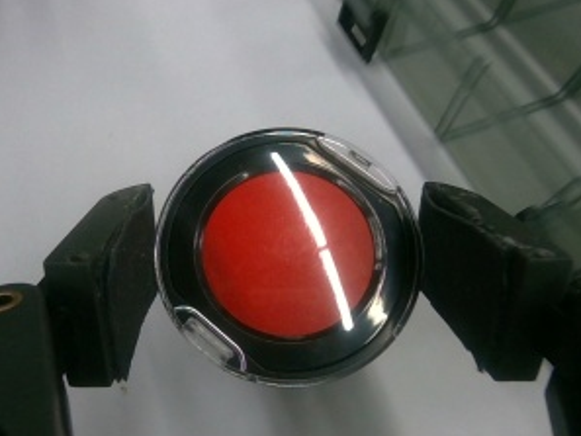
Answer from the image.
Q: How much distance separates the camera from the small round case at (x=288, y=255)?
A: About 3.4 in.
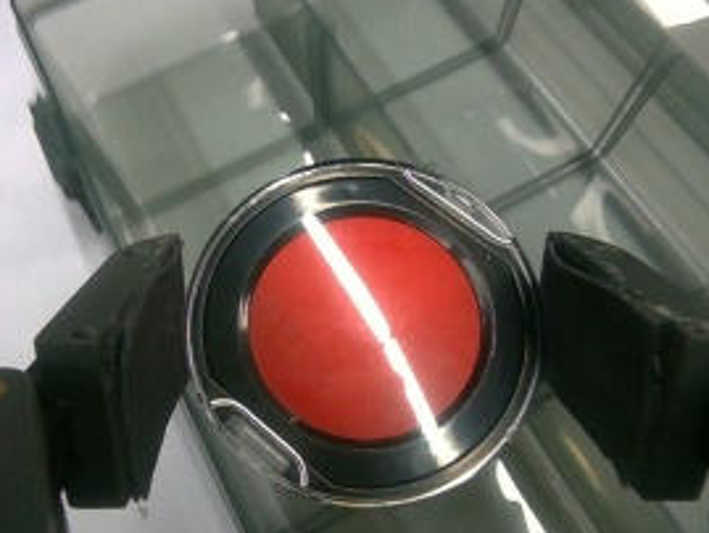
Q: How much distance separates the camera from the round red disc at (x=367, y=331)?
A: About 3.4 in.
